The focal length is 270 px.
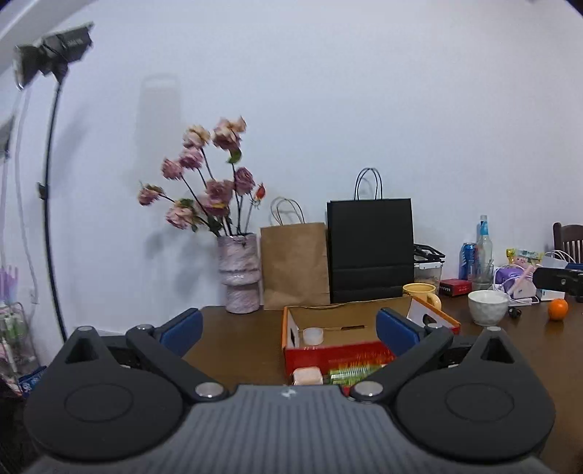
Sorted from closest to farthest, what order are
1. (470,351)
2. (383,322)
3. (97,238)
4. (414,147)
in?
(470,351)
(383,322)
(414,147)
(97,238)

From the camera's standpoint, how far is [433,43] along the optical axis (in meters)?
0.789

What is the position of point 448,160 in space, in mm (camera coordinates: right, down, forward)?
(573, -302, 838)

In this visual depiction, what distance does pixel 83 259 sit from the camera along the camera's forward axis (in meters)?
0.950

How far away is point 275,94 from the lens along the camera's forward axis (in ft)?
2.799

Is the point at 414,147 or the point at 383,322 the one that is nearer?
the point at 383,322

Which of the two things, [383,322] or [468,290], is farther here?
[468,290]

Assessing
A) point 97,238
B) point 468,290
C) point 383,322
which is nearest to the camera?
point 383,322

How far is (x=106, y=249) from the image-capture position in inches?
36.97

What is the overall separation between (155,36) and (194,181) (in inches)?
30.49

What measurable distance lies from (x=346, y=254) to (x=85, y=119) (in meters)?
1.277

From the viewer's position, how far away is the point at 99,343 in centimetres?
7.0

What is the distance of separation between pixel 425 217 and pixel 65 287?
5.243 feet

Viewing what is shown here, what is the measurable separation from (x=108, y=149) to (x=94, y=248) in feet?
1.387

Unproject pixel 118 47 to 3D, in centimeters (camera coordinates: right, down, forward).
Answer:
(-83.0, -94.5, 85.6)

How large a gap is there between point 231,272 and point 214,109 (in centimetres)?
58.3

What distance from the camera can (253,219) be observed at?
897 millimetres

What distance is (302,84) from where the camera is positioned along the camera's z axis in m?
0.844

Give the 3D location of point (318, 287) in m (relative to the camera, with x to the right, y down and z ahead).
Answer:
(0.083, 0.131, 0.816)

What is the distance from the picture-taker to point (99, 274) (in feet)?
3.122

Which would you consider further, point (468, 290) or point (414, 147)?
point (414, 147)

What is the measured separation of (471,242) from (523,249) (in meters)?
0.309

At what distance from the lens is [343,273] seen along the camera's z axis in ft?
2.576
